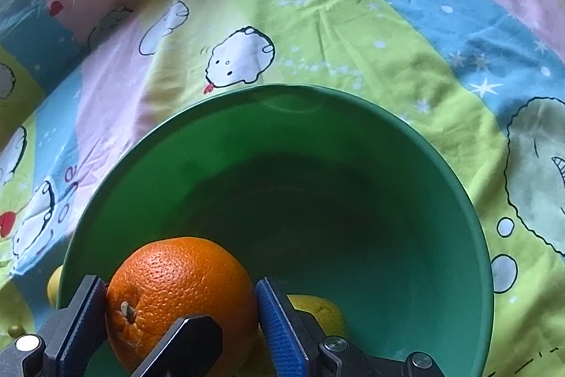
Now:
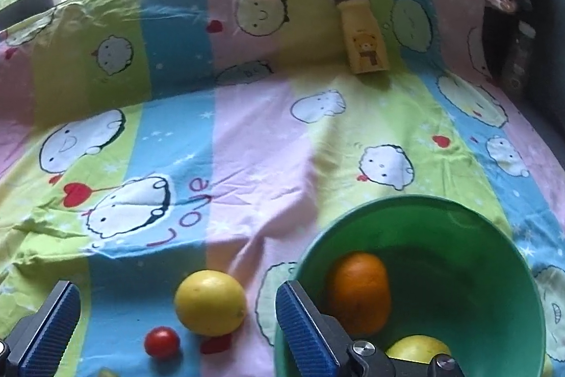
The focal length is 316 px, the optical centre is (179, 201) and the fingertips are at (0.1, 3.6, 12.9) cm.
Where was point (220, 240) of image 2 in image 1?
[74, 228]
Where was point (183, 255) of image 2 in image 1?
[57, 253]
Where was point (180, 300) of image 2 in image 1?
[49, 299]
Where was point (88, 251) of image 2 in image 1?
[10, 274]
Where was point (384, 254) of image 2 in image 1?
[230, 178]
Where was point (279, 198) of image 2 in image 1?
[117, 160]
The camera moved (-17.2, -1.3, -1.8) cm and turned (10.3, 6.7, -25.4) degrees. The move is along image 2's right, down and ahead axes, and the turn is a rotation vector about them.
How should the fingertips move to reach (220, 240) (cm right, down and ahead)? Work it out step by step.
Same point in image 1: (74, 228)
Lens distortion: small
With the camera's turn undone = (74, 228) rotated by (-10.3, -6.7, 25.4) degrees = (15, 227)
Shift in x = 15 - 220 = -205 px
Pixels from centre = 15 - 179 = -164 px
Depth = (focal length * move right - pixels from centre * move ahead) / shift = (316 * (-17.2) - (-164) * (-1.8)) / (-205) = (-5435.2 - 295.2) / (-205) = -5730.4 / (-205) = 28.0 cm
Right of the camera = (x - centre x) * depth / focal length = (220 - 179) * 28.0 / 316 = 3.6 cm
Down from the camera = (y - centre y) * depth / focal length = (240 - 201) * 28.0 / 316 = 3.5 cm
From the fingertips = (right, down, depth) - fingertips = (3.6, 3.5, 28.0) - (0.1, 3.6, 12.9) = (3.5, -0.1, 15.1) cm
Between the fingers? no
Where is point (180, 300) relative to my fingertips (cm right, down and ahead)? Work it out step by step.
Same point in image 1: (49, 299)
Lens distortion: too large to triangulate
Depth by eye ~ 23.2 cm
Right of the camera ~ 0.1 cm
Down from the camera ~ 7.5 cm
From the fingertips = (right, down, depth) - fingertips = (0.1, 7.5, 23.2) - (0.1, 3.6, 12.9) = (0.0, 3.9, 10.3) cm
Between the fingers? no
